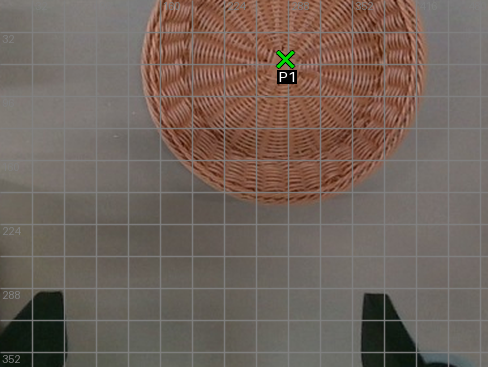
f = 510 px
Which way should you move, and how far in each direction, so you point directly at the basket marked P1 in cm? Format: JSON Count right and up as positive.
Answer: {"right_cm": 4.8, "up_cm": 7.2}
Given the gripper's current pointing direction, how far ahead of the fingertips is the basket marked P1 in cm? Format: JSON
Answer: {"result_cm": 41.9}
